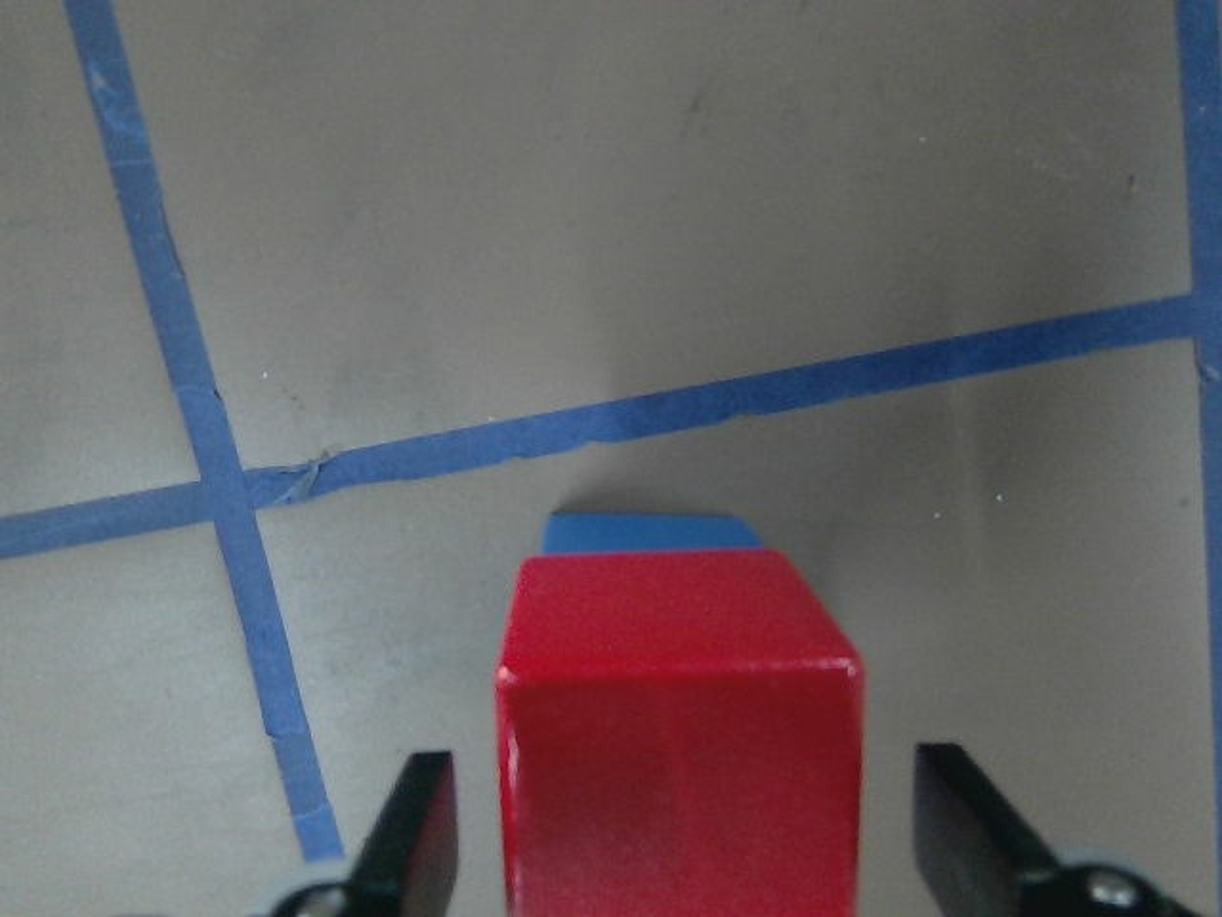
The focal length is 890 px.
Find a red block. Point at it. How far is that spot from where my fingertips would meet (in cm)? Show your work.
Where the fingertips would meet: at (680, 778), depth ≈ 16.0 cm
Red block: at (680, 688), depth ≈ 12.1 cm
Forward = object depth - fingertip depth = 12.1 - 16.0 = -3.9 cm
Right of the fingertips ≈ -0.3 cm
Down from the fingertips ≈ -2.6 cm
Straight-line distance = √(forward² + right² + down²) = √((-3.9)² + (-0.3)² + (-2.6)²) = 4.7 cm
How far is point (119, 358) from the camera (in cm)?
20.3
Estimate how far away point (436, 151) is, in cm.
19.7
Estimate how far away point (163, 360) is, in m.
0.20
